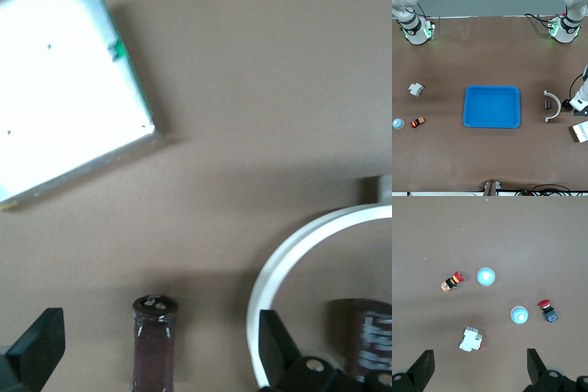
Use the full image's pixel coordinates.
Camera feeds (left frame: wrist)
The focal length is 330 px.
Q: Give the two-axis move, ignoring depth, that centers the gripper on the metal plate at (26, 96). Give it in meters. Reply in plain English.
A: Needs 0.078 metres to the left and 0.120 metres up to point at the metal plate at (26, 96).
